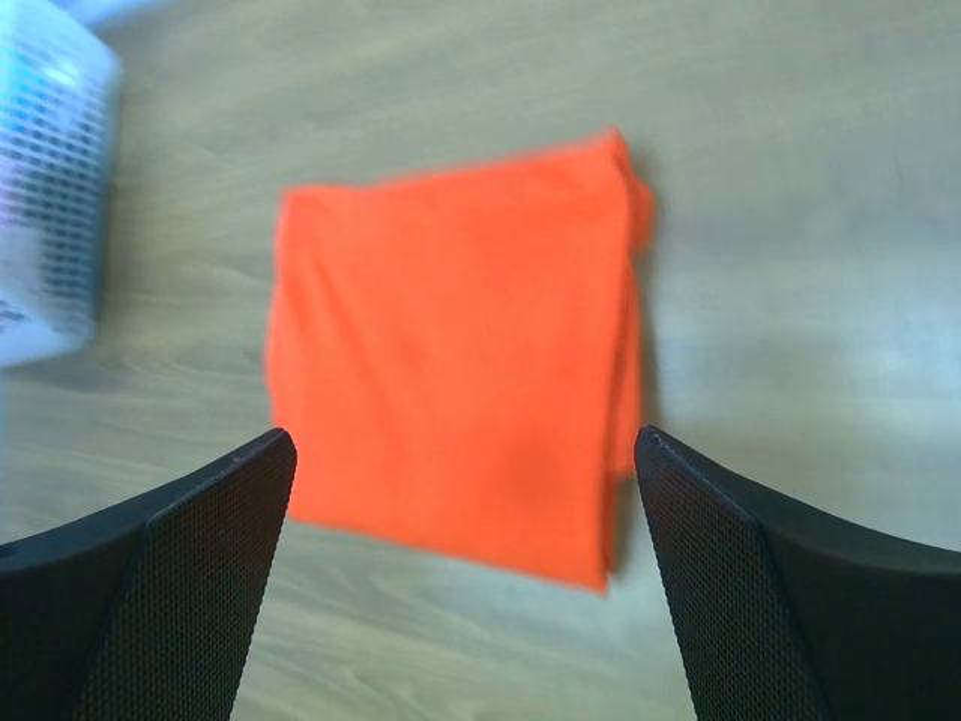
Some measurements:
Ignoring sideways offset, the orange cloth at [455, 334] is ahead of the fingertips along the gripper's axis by 14.3 centimetres.
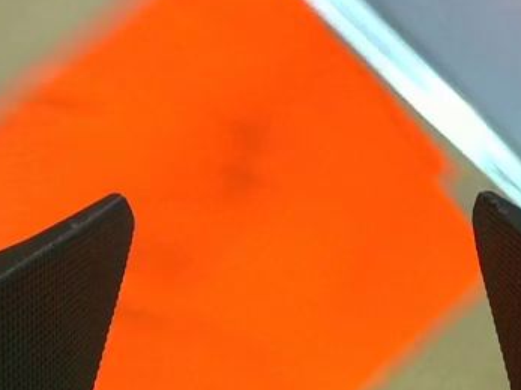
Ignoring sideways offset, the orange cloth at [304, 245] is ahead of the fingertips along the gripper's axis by 7.5 centimetres.
